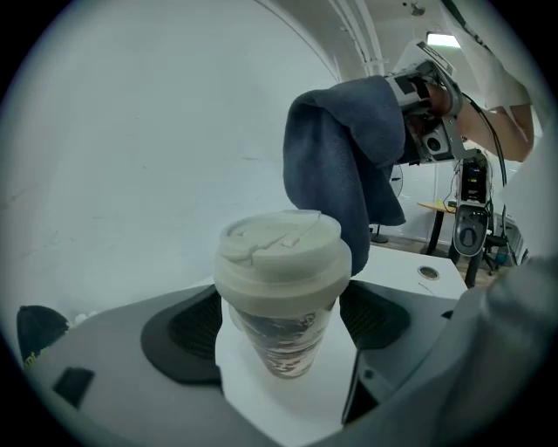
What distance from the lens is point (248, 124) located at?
1.239 feet

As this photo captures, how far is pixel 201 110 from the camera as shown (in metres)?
0.262

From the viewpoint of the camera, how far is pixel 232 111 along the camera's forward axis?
12.84 inches

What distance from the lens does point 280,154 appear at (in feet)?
1.644

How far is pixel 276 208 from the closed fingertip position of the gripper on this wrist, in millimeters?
425

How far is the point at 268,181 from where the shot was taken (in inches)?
18.70

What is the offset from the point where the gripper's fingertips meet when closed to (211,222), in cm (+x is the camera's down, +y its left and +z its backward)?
(-5.0, 19.6, -22.7)

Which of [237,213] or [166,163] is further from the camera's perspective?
[237,213]

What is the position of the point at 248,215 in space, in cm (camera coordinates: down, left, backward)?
(-1.9, 10.5, -42.6)

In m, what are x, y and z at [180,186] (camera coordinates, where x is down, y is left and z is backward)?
(-0.082, 0.239, -0.266)

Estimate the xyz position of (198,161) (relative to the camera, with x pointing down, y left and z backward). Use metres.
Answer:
(-0.151, 0.209, -0.290)

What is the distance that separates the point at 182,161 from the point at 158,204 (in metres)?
0.116

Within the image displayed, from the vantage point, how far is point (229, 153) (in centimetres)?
35.0

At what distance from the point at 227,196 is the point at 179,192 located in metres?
0.134

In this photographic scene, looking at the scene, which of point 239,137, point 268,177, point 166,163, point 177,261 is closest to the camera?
point 166,163

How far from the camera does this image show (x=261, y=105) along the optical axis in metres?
0.399

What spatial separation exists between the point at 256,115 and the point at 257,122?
28mm

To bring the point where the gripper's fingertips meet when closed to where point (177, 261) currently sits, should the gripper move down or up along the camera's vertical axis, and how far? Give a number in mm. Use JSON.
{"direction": "down", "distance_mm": 49}

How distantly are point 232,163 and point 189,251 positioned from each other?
27.3cm

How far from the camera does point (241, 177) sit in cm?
39.0

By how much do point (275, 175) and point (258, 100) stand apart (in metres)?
0.299

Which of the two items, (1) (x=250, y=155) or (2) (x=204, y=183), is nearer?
(2) (x=204, y=183)

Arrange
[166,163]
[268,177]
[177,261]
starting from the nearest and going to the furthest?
[166,163] → [177,261] → [268,177]

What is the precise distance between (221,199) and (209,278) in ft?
0.747

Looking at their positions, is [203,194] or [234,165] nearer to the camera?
[203,194]

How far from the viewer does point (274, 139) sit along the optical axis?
1.531 ft
